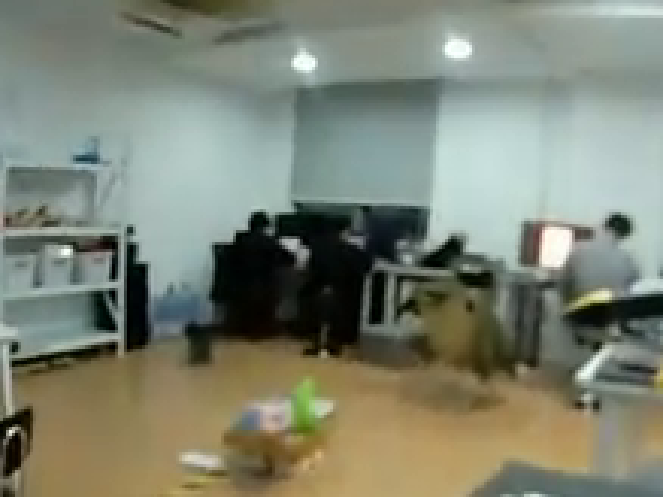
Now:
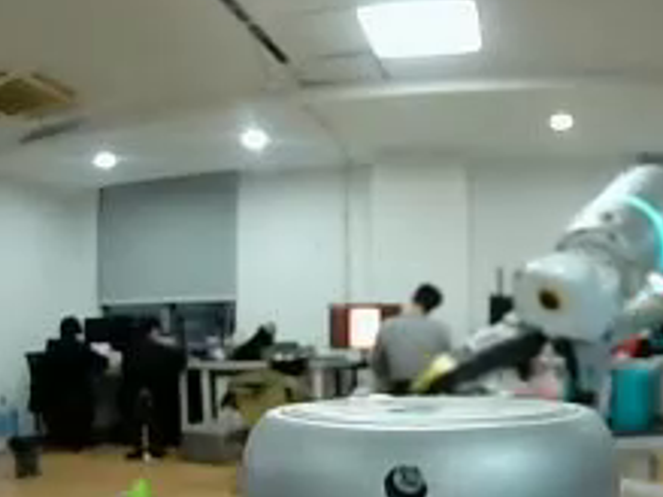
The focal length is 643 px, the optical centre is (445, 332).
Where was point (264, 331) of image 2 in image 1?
[455, 241]
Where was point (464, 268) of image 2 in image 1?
[661, 197]
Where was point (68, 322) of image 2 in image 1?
[258, 217]
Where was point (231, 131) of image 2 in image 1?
[433, 40]
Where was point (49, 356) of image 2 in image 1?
[236, 247]
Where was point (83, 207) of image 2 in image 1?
[280, 106]
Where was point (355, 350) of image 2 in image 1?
[544, 268]
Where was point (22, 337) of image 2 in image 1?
[211, 228]
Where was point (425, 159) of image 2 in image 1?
[629, 83]
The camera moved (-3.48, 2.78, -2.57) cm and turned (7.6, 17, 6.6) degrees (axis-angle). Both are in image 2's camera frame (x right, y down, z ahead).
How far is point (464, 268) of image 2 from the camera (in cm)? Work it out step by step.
Match in image 1: (661, 197)
Lens distortion: too large to triangulate
Estimated depth: about 503.6 cm
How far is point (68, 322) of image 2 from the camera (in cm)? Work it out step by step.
Match in image 1: (258, 217)
Lens distortion: too large to triangulate
Estimated depth: about 507.5 cm
